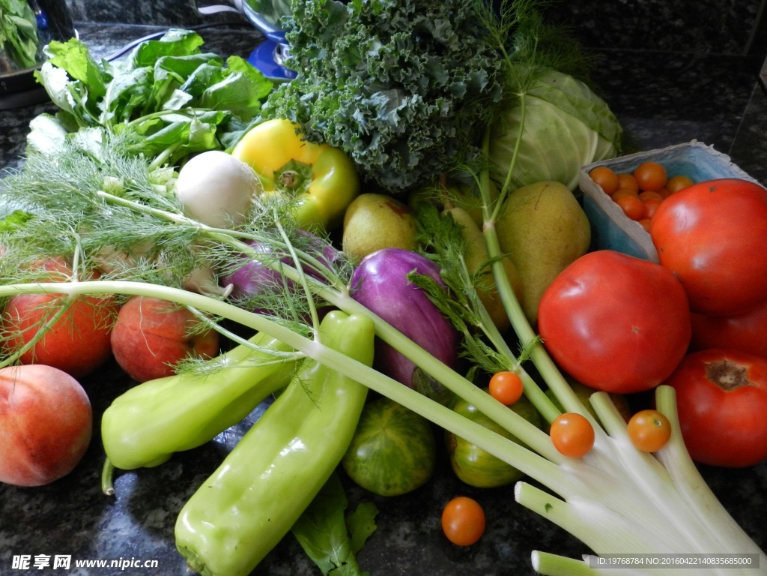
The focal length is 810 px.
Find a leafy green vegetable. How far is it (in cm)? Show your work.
Position in the image: (154, 96)
Edges: (46, 89), (262, 100)
Apparent size = √((262 - 46)² + (100 - 89)²) = 216 px
True size ≈ 19.0 cm
Depth = focal length × true size / apparent size = 810 × 19.0 / 216 = 71.2 cm
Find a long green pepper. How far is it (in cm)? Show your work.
Position in the image: (193, 403)
Edges: (104, 449), (293, 351)
Apparent size = √((293 - 104)² + (449 - 351)²) = 213 px
True size ≈ 12.7 cm
Depth = focal length × true size / apparent size = 810 × 12.7 / 213 = 48.3 cm
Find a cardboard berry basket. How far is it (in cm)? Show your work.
Position in the image: (673, 164)
Edges: (592, 227), (714, 151)
Apparent size = √((714 - 592)² + (227 - 151)²) = 144 px
True size ≈ 10.6 cm
Depth = focal length × true size / apparent size = 810 × 10.6 / 144 = 59.6 cm
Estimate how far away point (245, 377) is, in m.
0.480
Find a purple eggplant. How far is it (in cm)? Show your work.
Position in the image: (404, 310)
Edges: (378, 251), (450, 366)
Apparent size = √((450 - 378)² + (366 - 251)²) = 136 px
True size ≈ 8.6 cm
Depth = focal length × true size / apparent size = 810 × 8.6 / 136 = 51.2 cm
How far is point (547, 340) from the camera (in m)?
0.501
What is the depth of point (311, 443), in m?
0.459
